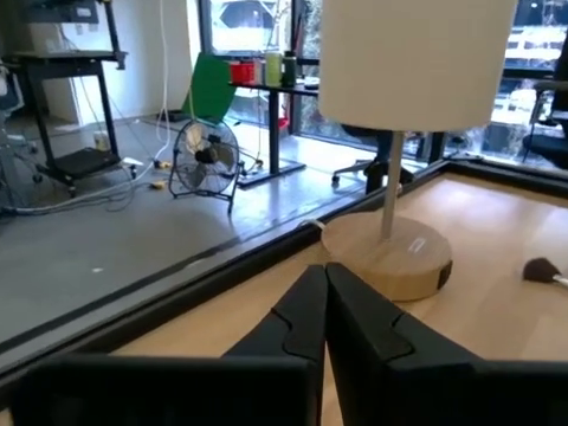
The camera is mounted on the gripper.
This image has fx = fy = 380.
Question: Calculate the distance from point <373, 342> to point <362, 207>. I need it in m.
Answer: The distance separating point <373, 342> and point <362, 207> is roughly 0.502 m.

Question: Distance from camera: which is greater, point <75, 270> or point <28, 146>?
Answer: Of point <75, 270> and point <28, 146>, the camera is farther from point <28, 146>.

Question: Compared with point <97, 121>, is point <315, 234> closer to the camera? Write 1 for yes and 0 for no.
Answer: 1

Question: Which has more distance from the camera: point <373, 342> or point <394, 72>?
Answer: From the camera's viewpoint, the farther of point <394, 72> and point <373, 342> is point <394, 72>.

